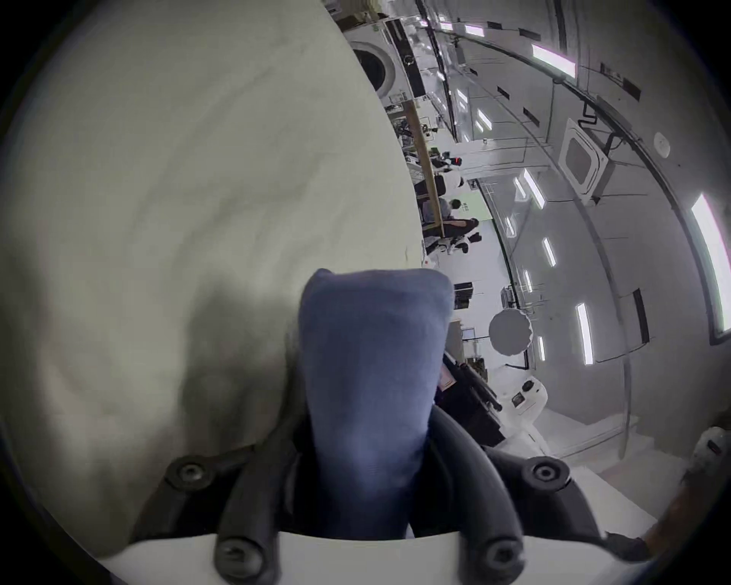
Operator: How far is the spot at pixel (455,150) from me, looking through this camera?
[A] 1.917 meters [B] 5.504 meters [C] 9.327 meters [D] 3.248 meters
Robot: B
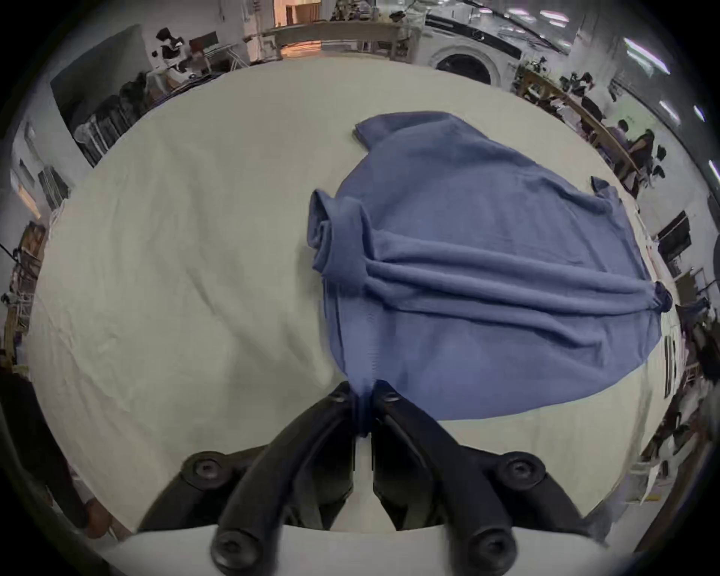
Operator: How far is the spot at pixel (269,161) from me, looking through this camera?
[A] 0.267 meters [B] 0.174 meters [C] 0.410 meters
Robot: B
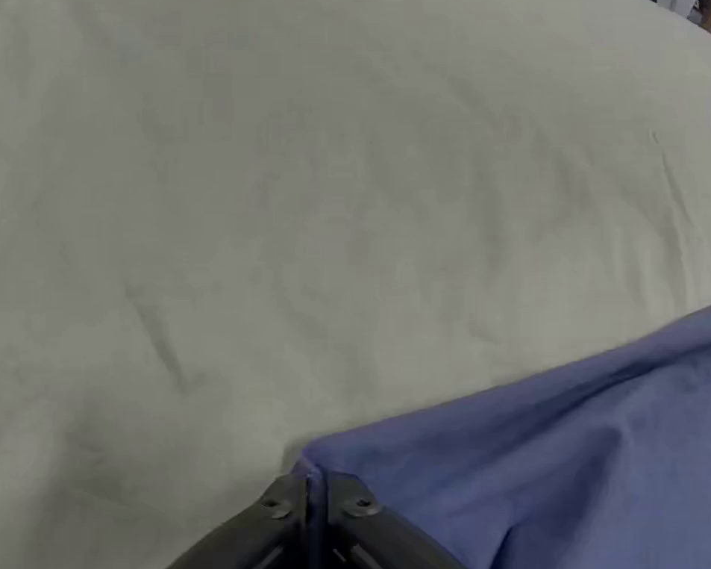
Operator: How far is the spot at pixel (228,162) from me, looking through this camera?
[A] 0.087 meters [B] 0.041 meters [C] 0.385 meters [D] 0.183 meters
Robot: D
